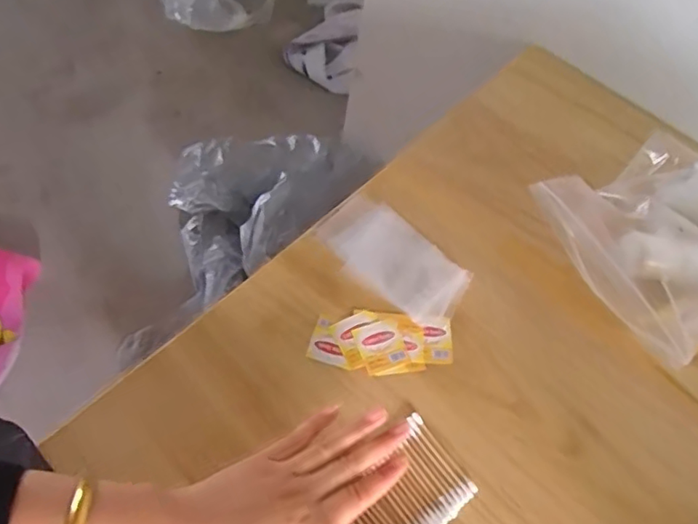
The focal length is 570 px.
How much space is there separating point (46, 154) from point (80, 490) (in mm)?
1117

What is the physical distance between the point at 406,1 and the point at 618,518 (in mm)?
716

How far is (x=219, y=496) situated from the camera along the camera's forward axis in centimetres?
34.5

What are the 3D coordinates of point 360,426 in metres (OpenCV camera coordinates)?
(0.008, 0.116, 0.400)

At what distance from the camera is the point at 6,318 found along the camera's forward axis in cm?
100.8

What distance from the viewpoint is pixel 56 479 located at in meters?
0.316

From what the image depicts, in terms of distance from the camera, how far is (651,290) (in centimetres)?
48.2

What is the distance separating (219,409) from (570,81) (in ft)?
1.788

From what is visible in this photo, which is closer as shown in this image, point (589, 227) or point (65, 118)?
point (589, 227)

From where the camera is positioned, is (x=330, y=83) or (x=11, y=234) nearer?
(x=11, y=234)

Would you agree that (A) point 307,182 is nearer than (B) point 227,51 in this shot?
Yes

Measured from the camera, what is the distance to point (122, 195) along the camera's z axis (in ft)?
3.904

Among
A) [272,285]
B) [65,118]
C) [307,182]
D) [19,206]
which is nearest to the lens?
[272,285]

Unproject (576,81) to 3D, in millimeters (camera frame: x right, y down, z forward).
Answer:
(266, -211, 687)

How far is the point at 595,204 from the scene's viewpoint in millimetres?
499

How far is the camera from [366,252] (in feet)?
1.670

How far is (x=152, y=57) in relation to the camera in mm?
1324

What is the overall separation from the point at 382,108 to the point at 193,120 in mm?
533

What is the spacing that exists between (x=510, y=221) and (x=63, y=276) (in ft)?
2.763

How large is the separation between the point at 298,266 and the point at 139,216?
30.42 inches

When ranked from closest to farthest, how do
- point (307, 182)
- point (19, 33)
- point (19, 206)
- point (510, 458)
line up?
point (510, 458) < point (307, 182) < point (19, 206) < point (19, 33)

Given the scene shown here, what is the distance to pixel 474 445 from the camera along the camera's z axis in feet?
1.446

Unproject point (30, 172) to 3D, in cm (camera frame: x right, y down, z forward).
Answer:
(-68.4, -19.2, 120.6)
